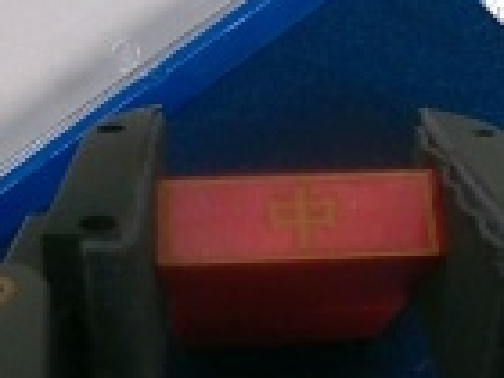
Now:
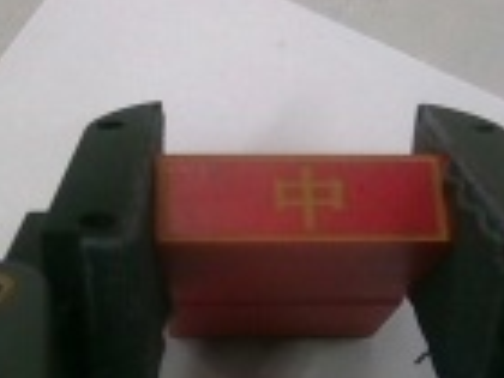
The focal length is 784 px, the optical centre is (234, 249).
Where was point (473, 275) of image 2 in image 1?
on the gripper
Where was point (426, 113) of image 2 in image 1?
on the gripper
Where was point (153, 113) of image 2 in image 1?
on the gripper
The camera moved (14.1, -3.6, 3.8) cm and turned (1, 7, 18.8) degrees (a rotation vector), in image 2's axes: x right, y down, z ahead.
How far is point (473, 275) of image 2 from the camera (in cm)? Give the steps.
Same point in image 1: it moves with the camera, so can't triangulate
Estimated depth ≈ 8.8 cm
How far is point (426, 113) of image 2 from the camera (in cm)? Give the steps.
Same point in image 1: it moves with the camera, so can't triangulate
Estimated depth ≈ 10.5 cm
